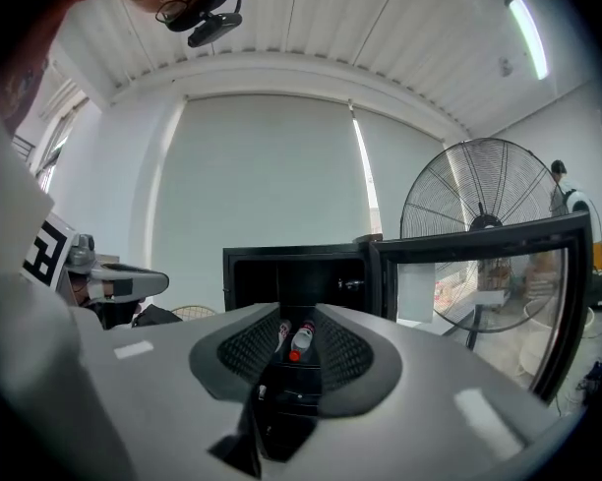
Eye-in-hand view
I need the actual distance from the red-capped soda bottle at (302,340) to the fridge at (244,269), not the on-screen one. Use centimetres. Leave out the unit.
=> 36.4
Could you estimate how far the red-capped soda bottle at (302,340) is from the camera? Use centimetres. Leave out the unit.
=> 51.9
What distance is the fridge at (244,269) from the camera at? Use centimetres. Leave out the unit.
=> 42.0
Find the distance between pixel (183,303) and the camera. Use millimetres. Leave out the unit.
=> 874
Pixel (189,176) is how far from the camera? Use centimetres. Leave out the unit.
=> 92.8
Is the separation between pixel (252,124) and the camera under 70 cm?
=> Nope.
